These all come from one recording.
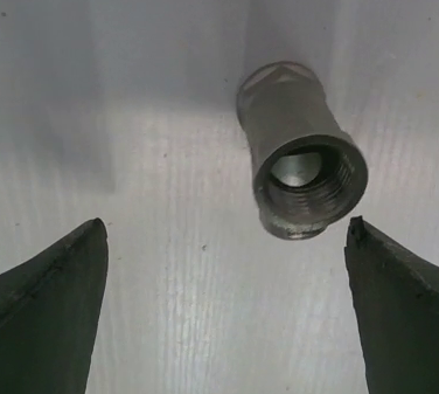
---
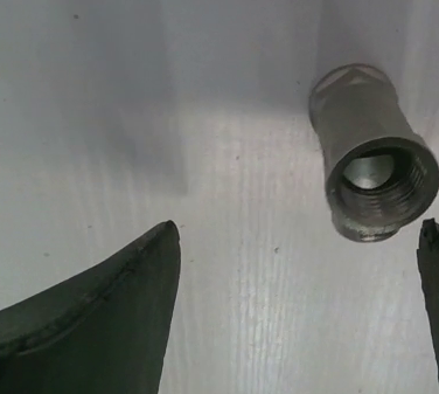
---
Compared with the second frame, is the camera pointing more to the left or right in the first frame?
right
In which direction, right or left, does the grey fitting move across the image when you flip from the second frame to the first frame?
left
